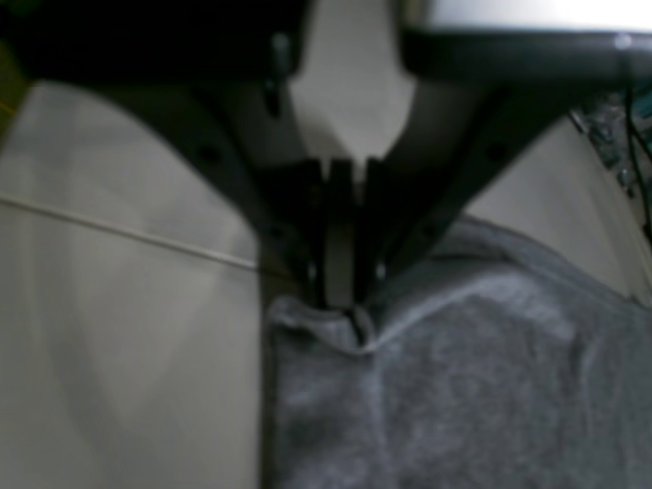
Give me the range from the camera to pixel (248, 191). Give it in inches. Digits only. 2.7
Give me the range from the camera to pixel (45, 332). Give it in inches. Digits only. 3.0
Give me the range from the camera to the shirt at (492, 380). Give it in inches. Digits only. 6.0
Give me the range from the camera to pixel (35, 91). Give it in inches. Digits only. 3.6
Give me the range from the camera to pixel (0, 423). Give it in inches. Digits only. 2.6
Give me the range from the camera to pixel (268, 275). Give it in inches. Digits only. 4.3
